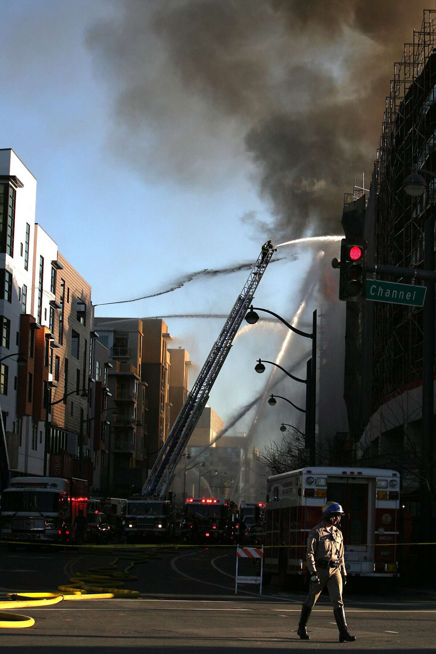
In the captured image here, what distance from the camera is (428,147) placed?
39531mm

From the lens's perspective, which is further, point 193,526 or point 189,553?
point 193,526

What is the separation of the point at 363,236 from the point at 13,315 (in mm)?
23985

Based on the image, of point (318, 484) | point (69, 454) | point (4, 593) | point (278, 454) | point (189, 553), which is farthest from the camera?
point (69, 454)

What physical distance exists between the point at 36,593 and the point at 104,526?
34499mm

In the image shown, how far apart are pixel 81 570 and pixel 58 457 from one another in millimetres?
48033

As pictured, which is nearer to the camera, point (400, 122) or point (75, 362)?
point (400, 122)

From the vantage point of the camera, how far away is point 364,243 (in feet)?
49.7

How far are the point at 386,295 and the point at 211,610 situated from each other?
600cm

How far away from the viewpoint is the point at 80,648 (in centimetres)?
980

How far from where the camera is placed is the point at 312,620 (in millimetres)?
13938

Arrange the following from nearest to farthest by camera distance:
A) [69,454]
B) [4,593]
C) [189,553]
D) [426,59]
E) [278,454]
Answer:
[4,593] → [189,553] → [426,59] → [278,454] → [69,454]

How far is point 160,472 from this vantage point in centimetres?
4916

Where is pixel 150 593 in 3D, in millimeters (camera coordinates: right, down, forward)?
(-1314, 5200, 18078)

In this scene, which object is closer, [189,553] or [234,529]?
[189,553]

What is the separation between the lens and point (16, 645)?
1002 centimetres

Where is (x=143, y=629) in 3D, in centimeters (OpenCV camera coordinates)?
(-95, 388, 1191)

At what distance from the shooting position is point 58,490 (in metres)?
39.2

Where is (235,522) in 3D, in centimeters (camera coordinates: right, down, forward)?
(105, 1136, 5391)

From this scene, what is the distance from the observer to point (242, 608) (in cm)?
1581

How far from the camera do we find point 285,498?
21562 mm

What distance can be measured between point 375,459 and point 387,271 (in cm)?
2123

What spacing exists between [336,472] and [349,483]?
675 millimetres
